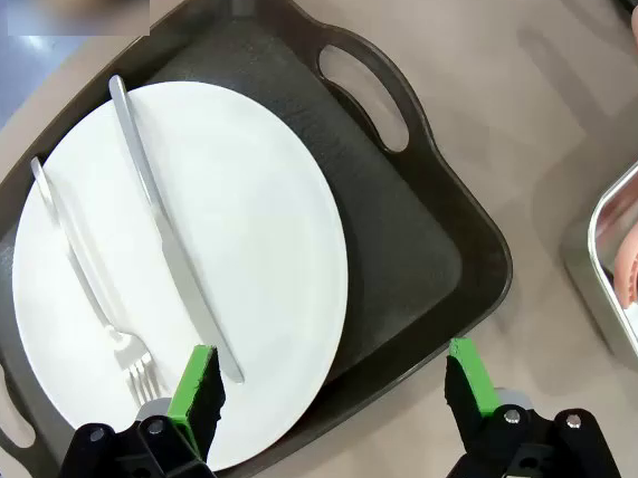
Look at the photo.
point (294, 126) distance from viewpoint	25.3 cm
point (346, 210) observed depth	24.2 cm
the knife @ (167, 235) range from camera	24.2 cm
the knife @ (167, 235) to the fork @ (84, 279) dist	7.2 cm
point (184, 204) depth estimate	24.4 cm
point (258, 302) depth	23.2 cm
